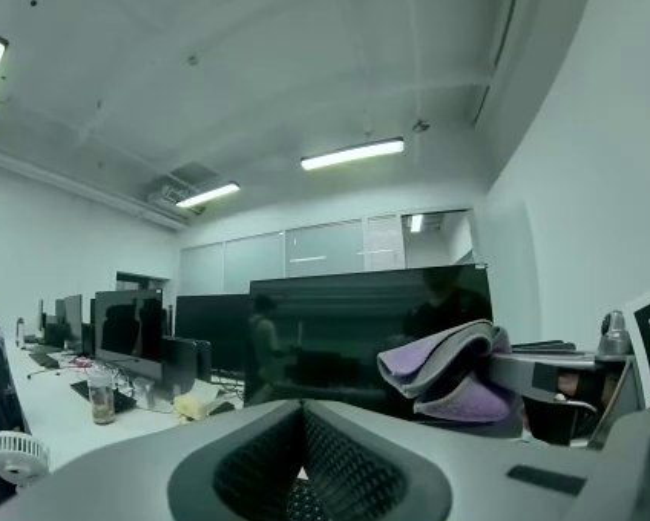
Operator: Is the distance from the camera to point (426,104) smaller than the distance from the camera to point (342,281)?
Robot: Nope
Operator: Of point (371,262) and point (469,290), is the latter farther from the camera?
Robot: Nope
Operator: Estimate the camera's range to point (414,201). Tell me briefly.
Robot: Point (414,201) is at a depth of 3.26 m.
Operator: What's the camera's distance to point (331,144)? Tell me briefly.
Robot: Point (331,144) has a depth from the camera of 3.53 m.
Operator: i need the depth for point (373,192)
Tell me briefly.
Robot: Point (373,192) has a depth from the camera of 3.45 m.
